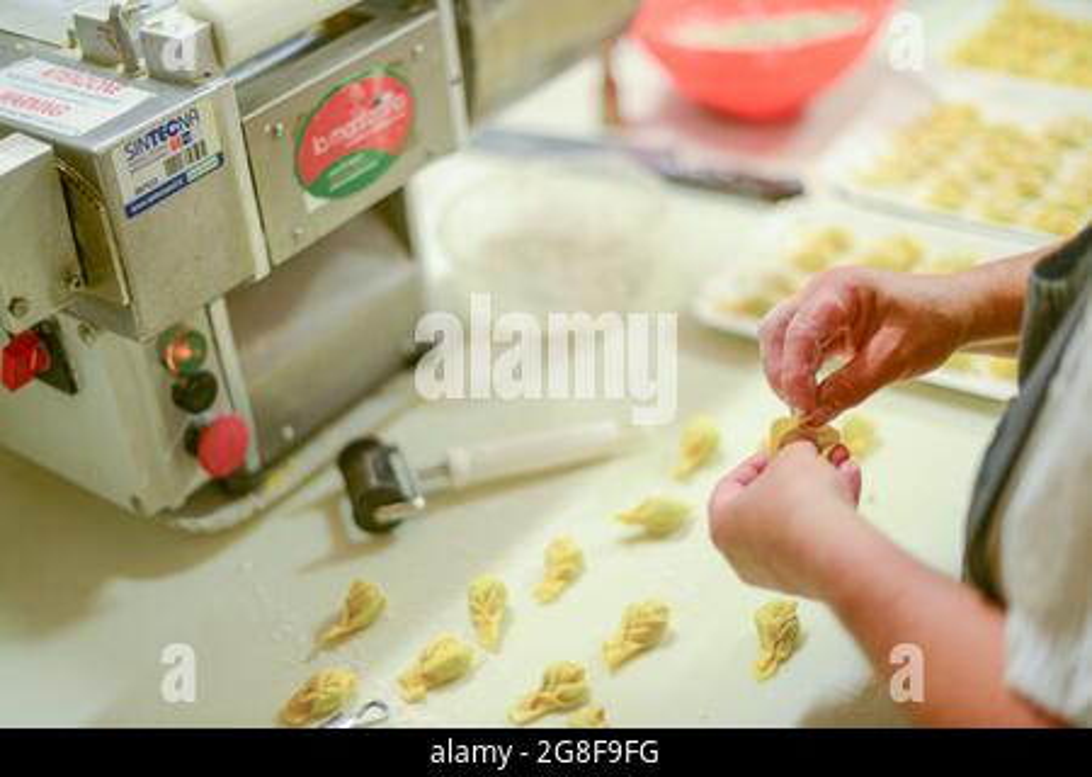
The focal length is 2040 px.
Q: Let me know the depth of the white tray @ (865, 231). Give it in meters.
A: 2.15 metres
